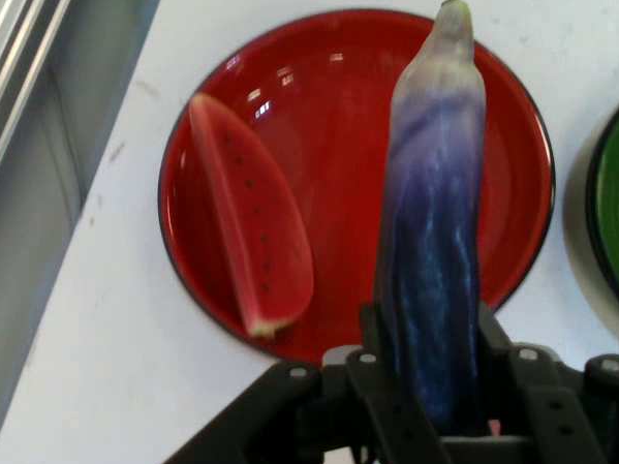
camera-to-glossy red round plate at 341,117 minus camera-to-red watermelon slice at 253,230?
Answer: 3.4 inches
camera-to-spot at pixel 79,141 minus camera-to-spot at pixel 402,265?
Answer: 24.3 inches
camera-to-spot at pixel 123,308 minus camera-to-spot at pixel 385,365?
Answer: 11.4 inches
What depth would a depth sensor at the camera report for the spot at pixel 317,131?
Answer: 17.3 inches
What's the z-distance of the spot at pixel 178,137 from the camera?
Answer: 16.1 inches
depth of the spot at pixel 234,173
Answer: 14.3 inches
